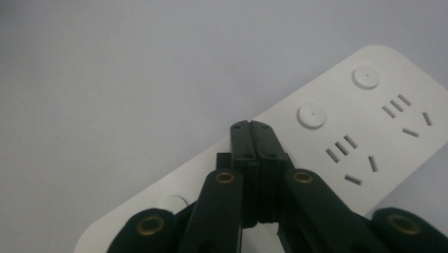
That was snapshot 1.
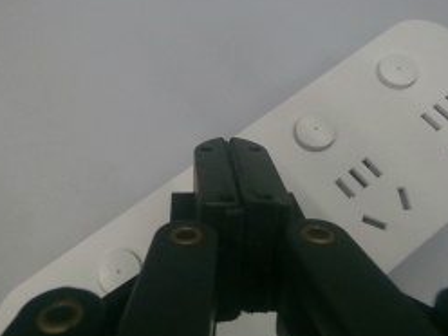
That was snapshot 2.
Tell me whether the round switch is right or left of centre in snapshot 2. left
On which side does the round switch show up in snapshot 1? right
